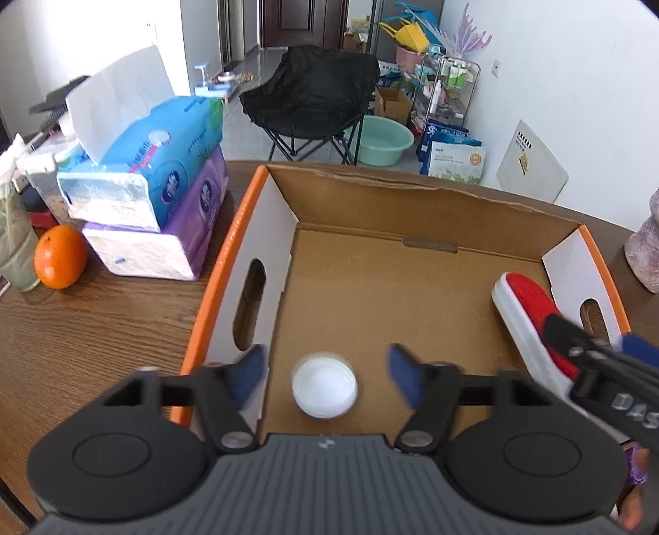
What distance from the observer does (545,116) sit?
2.791 feet

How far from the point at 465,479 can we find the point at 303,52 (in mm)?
1573

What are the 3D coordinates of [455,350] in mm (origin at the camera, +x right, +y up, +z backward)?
(103, -61, -229)

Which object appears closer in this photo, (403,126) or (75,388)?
(75,388)

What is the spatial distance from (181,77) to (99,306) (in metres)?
2.483

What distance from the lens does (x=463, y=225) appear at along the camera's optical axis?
0.269 meters

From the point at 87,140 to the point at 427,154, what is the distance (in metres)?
1.536

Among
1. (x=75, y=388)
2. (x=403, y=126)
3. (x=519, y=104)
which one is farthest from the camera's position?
(x=403, y=126)

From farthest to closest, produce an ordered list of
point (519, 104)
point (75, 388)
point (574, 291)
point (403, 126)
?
point (403, 126) > point (519, 104) > point (574, 291) > point (75, 388)

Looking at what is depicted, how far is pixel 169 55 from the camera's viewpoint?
5.539 feet

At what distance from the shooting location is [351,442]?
0.058m

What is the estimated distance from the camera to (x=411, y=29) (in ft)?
5.344

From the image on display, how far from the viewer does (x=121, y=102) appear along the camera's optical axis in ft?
0.538

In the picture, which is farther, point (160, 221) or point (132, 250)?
point (132, 250)

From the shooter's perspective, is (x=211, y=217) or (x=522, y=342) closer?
(x=522, y=342)

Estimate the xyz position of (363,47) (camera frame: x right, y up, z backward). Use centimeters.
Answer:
(38.3, 245.2, -263.9)

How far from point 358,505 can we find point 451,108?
1945mm

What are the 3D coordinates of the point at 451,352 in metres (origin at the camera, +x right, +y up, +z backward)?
(0.098, -0.062, -0.227)

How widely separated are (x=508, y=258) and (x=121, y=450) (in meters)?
0.347

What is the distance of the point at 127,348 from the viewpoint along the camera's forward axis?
0.208 m

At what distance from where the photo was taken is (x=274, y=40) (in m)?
3.260

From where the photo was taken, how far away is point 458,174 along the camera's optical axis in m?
1.373

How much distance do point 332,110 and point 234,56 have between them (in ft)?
8.802
